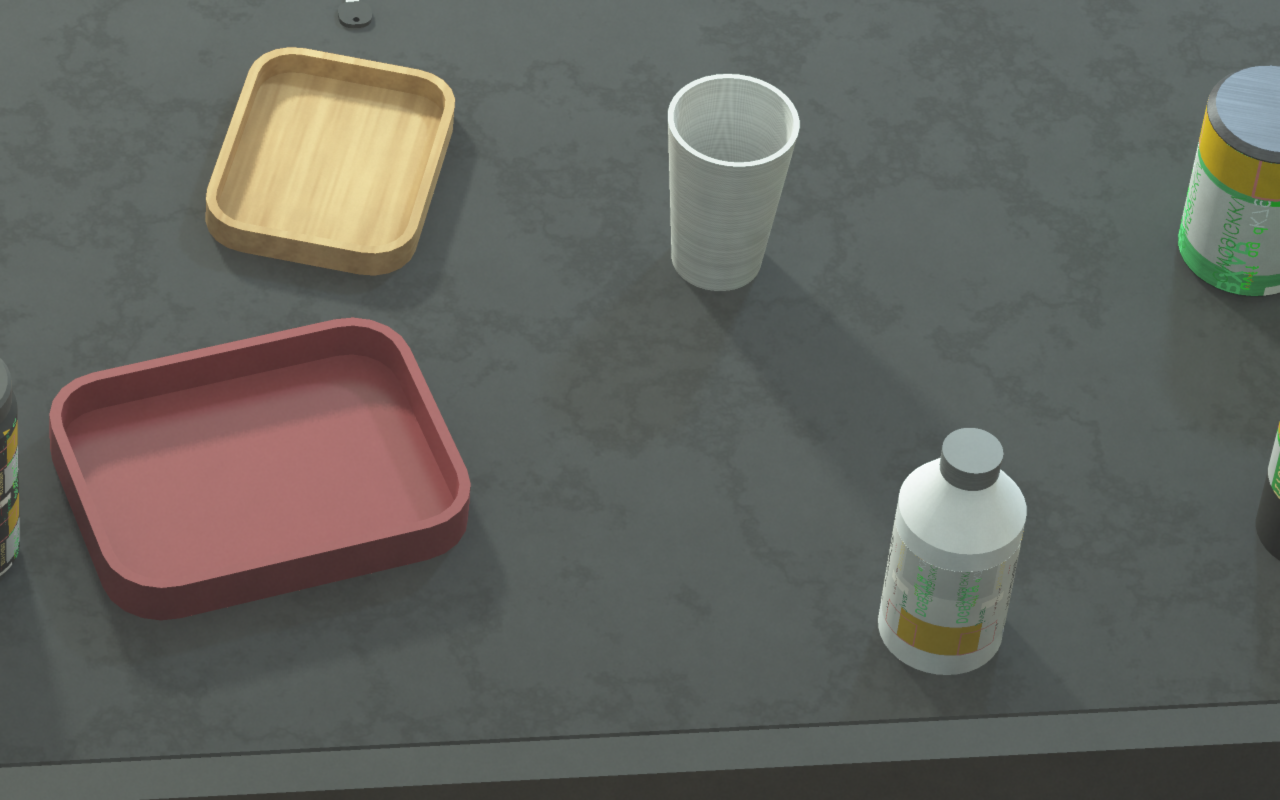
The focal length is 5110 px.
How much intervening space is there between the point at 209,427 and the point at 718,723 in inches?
12.51

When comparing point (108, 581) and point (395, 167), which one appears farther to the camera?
point (395, 167)

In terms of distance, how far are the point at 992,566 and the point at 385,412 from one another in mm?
346

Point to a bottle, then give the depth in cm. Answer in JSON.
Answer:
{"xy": [953, 558], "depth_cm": 250.9}

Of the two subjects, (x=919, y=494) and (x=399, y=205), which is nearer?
(x=919, y=494)

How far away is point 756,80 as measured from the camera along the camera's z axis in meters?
2.705

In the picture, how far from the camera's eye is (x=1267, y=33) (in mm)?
2916

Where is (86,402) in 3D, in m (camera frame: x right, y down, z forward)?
(-0.286, 0.001, 2.640)

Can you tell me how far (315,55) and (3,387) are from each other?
1.318 ft

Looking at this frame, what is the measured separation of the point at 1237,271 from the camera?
2.753 m

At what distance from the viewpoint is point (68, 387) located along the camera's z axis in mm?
2627

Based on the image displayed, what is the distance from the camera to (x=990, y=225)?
2793 mm

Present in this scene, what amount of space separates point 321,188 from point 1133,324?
1.459 feet

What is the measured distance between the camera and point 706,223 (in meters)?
2.701

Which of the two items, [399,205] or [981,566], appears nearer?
[981,566]

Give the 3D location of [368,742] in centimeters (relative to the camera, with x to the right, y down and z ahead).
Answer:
(-13.4, 16.9, 251.6)

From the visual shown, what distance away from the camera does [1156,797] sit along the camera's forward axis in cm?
214.4

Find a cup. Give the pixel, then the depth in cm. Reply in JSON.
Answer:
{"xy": [726, 176], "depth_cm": 266.7}

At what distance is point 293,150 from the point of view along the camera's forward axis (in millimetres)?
2788
